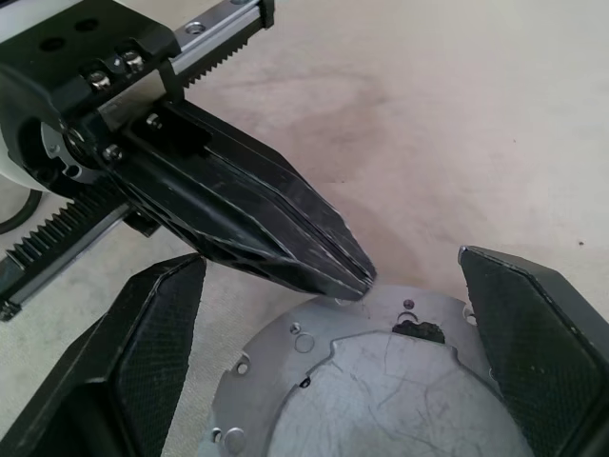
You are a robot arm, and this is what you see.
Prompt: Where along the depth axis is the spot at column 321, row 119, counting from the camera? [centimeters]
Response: approximately 23.4 cm

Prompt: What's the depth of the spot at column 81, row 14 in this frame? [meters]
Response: approximately 0.098 m

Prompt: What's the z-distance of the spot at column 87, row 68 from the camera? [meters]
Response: approximately 0.088 m

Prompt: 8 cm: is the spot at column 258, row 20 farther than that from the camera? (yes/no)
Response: yes

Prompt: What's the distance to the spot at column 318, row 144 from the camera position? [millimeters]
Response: approximately 218 mm

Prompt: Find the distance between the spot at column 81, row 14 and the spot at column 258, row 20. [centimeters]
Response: approximately 5.3 cm

